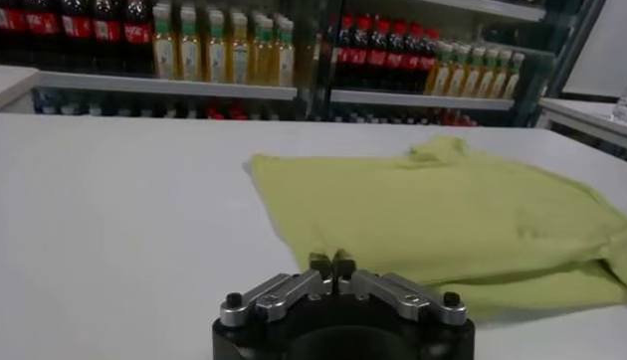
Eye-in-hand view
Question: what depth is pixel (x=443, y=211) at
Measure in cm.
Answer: Looks like 41.4 centimetres.

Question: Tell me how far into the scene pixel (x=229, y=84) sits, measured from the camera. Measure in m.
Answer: Somewhere near 1.024 metres.

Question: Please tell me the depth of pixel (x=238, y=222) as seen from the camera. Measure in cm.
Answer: I'd say 33.6 centimetres.

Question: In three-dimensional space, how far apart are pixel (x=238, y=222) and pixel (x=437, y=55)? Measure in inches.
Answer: Roughly 46.7 inches.

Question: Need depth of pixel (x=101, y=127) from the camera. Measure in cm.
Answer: Approximately 47.2 centimetres.

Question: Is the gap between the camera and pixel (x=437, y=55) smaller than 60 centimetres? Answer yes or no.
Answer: No

